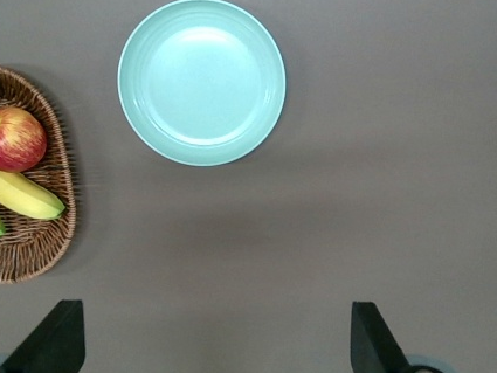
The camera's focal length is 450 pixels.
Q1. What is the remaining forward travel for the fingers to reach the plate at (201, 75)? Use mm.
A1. Close to 398 millimeters.

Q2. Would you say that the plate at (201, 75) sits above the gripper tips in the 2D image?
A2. Yes.

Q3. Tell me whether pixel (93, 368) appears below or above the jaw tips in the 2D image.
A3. In the 2D image, pixel (93, 368) is below the jaw tips.

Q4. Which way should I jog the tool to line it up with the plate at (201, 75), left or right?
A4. That's left.

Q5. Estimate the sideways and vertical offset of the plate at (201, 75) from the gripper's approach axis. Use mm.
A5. Go 47 millimeters to the left and 106 millimeters up.

